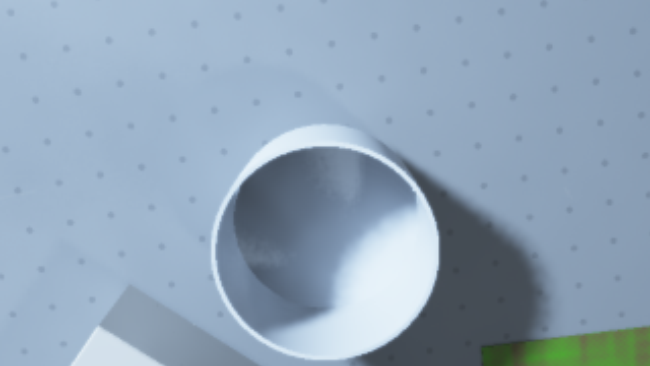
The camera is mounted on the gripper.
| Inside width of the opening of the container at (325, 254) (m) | 0.056 |
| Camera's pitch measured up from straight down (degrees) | 12 |
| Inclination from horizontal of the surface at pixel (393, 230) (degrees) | 0 |
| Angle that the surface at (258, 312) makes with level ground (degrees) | 89 |
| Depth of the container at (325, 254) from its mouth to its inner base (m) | 0.034 |
